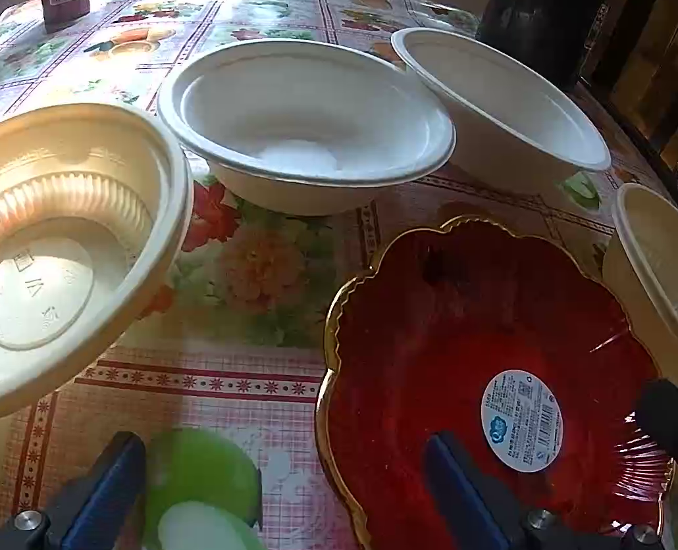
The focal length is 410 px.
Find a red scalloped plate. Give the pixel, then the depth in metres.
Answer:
[470, 340], 0.161 metres

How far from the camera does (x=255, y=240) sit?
17.1 cm

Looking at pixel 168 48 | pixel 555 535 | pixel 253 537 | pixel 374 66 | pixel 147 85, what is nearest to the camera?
pixel 555 535

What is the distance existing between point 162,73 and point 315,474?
0.927ft

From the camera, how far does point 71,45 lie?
0.288 m

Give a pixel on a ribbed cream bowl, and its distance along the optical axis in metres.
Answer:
(22, 275), 0.136 metres

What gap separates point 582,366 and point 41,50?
50.1cm

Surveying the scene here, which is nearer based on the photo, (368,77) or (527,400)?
(527,400)

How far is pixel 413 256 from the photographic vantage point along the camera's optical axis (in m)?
0.150

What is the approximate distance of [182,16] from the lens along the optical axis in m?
0.347

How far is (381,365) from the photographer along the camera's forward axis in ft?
0.437

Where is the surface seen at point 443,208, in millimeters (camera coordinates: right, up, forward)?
(56, 36, 211)

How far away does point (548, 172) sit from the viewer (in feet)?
0.622

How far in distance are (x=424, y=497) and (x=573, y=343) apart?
4.00 inches

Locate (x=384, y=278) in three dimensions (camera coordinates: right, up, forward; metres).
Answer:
(0.016, -0.001, 0.140)

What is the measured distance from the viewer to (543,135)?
259mm

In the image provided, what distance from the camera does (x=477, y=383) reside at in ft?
0.492

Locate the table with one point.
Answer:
[250, 289]

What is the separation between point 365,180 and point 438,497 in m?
0.101

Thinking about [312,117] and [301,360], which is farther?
[312,117]
